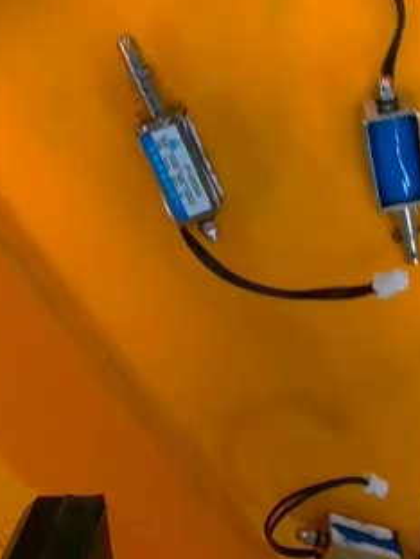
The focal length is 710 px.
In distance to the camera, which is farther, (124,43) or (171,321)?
(171,321)

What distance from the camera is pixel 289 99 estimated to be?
190 mm

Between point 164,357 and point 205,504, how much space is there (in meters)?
0.05

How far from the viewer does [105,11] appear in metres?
0.18

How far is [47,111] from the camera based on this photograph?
19.6cm

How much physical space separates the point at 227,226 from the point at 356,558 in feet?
0.41

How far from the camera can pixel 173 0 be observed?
0.18 m

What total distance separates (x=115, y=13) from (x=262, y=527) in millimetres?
183

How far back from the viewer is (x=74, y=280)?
220 mm

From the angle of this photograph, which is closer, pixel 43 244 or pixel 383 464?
pixel 43 244

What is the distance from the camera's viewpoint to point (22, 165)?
8.03 inches

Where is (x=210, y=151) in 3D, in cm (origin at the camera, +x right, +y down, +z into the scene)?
(0.0, -3.7, 19.9)

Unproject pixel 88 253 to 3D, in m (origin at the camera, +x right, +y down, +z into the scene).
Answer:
(-0.036, -0.008, 0.216)

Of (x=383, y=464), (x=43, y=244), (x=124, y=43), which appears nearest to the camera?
(x=124, y=43)

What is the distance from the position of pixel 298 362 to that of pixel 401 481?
62 mm

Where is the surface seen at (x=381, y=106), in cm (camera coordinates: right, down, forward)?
(4.5, -4.5, 17.7)

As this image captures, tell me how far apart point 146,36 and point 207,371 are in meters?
0.11

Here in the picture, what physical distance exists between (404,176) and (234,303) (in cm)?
6.7

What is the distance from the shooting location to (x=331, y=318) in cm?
22.3

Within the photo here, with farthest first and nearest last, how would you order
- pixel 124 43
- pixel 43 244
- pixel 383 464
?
1. pixel 383 464
2. pixel 43 244
3. pixel 124 43

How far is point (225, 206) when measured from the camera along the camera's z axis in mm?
207

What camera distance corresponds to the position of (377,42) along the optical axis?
0.18m

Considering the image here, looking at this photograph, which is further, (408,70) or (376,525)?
(376,525)
